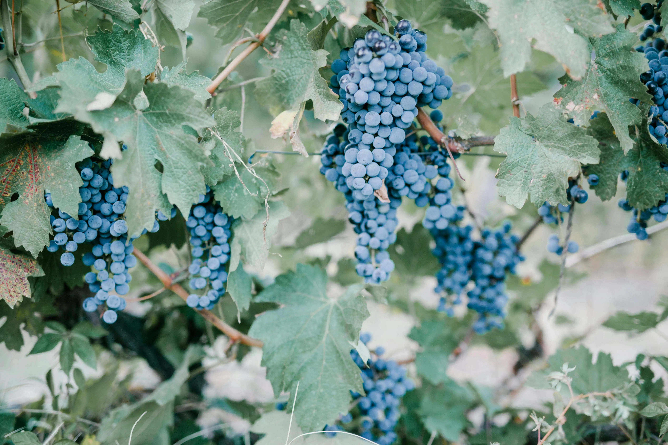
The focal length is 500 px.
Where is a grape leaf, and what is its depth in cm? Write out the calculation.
Location: (311, 344)
Edge pixels: (300, 264), (322, 427)
Apparent size = √((322 - 300)² + (427 - 264)²) = 164 px
True size ≈ 15.5 cm
Distance = focal length · true size / apparent size = 500 · 15.5 / 164 = 47.3 cm
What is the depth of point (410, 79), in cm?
39.7
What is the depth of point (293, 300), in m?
0.512
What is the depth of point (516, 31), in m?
0.371
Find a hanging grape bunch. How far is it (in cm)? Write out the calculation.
Location: (99, 236)
Edge pixels: (89, 157), (109, 321)
Apparent size = √((109 - 89)² + (321 - 157)²) = 165 px
True size ≈ 13.6 cm
Distance = focal length · true size / apparent size = 500 · 13.6 / 165 = 41.2 cm
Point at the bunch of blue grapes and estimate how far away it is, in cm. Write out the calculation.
Location: (383, 101)
Edge pixels: (354, 197), (407, 21)
Apparent size = √((407 - 354)² + (197 - 21)²) = 184 px
True size ≈ 14.9 cm
Distance = focal length · true size / apparent size = 500 · 14.9 / 184 = 40.5 cm
